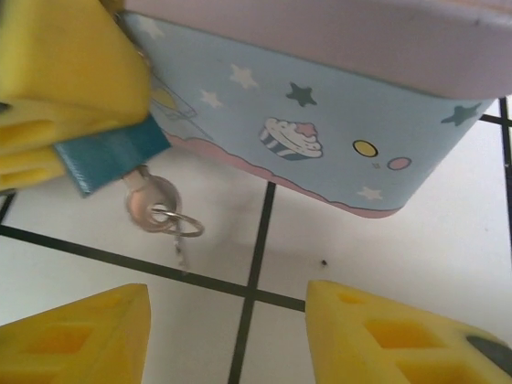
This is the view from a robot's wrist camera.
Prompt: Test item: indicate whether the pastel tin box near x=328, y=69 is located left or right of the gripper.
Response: Right.

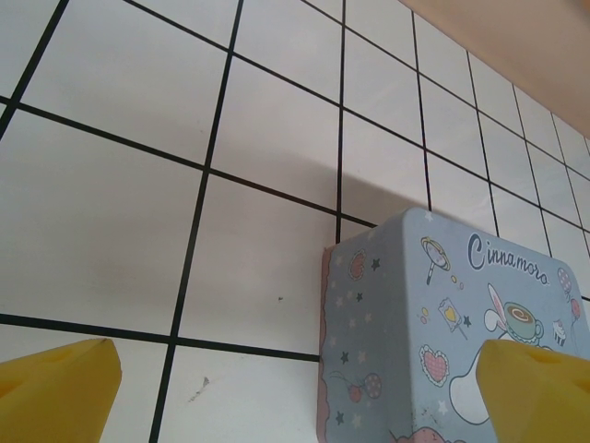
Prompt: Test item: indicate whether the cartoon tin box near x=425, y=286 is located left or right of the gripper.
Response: Right.

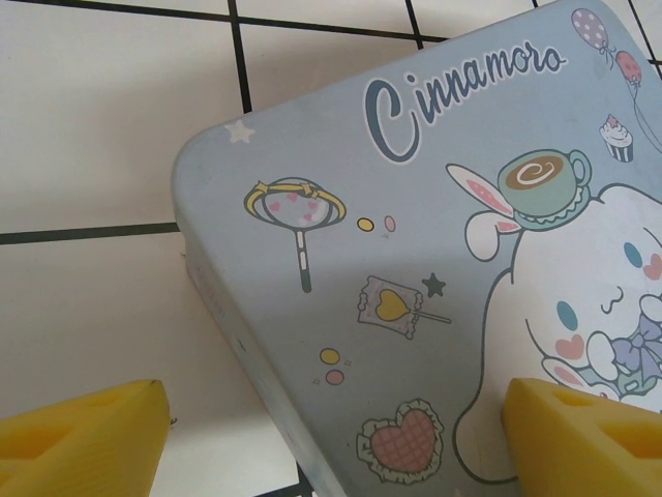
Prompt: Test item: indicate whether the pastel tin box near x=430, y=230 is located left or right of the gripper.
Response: Right.

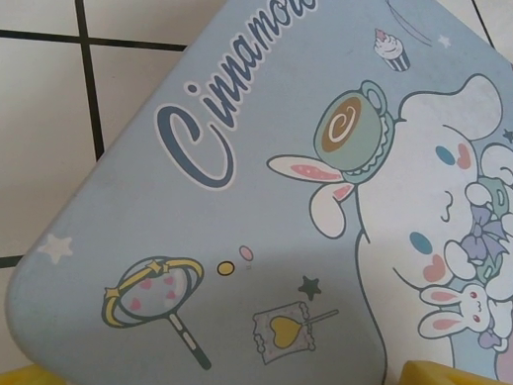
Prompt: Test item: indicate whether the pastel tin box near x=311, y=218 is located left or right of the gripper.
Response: Right.

